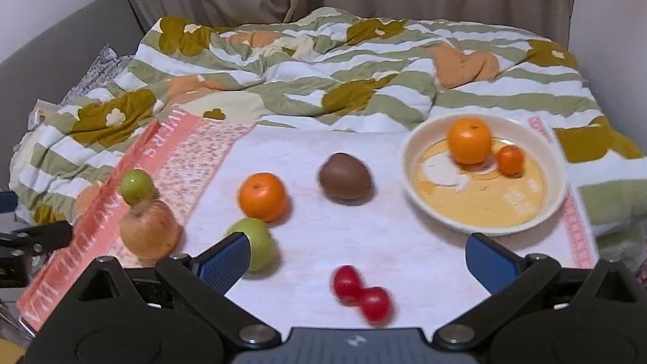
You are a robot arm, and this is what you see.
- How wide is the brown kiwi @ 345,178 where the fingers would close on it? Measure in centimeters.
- Around 6.1 centimeters, I'd say.
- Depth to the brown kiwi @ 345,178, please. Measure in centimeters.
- I'd estimate 38.0 centimeters.
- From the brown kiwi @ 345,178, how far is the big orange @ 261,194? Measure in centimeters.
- 9.5 centimeters
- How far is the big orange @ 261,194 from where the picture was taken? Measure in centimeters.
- Close to 36.2 centimeters.
